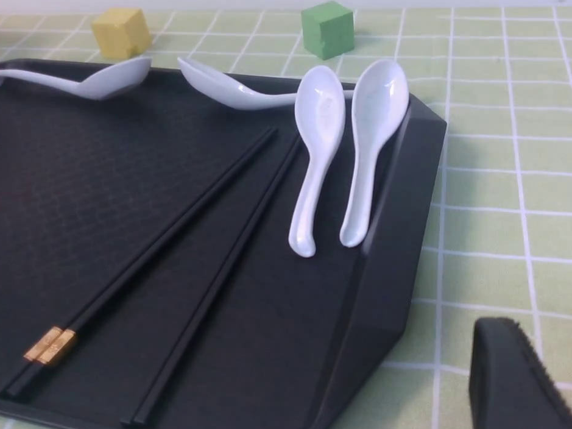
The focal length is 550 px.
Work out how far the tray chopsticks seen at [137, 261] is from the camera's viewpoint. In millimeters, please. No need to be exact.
approximately 348 mm
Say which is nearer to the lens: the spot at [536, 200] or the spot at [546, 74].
the spot at [536, 200]
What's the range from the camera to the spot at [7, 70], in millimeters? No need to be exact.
approximately 541 mm
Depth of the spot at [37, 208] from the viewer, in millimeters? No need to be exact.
approximately 407 mm
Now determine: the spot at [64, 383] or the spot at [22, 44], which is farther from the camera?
the spot at [22, 44]
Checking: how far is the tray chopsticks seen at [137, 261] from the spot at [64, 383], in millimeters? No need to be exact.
approximately 83 mm
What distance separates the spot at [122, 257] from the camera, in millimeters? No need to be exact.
approximately 355 mm
